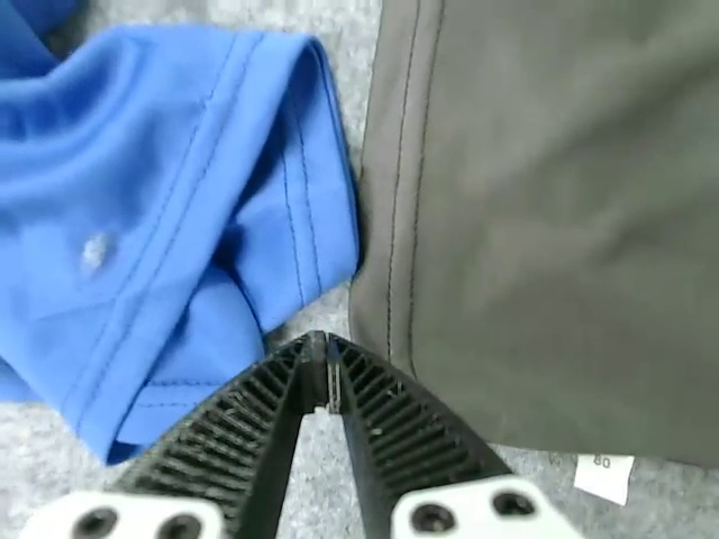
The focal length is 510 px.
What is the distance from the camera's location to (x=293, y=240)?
0.442 ft

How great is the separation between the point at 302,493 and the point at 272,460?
3.09 inches

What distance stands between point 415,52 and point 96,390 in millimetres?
134

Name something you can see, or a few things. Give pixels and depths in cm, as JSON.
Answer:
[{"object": "blue shirt", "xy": [158, 215], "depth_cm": 13.7}]

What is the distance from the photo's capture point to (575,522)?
0.527ft

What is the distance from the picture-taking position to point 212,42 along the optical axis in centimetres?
13.9

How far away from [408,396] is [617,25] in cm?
13.1

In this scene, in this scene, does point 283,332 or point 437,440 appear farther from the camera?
point 283,332

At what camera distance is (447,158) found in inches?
6.19

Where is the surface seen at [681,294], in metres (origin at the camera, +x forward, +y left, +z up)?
(0.157, -0.103, -0.010)

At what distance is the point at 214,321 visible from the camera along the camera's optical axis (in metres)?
0.14

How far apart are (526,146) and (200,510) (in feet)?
0.44

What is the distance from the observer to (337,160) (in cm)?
13.9

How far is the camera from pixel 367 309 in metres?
0.16

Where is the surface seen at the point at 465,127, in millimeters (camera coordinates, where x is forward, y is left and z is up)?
(157, -36, 41)

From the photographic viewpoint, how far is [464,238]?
0.518ft
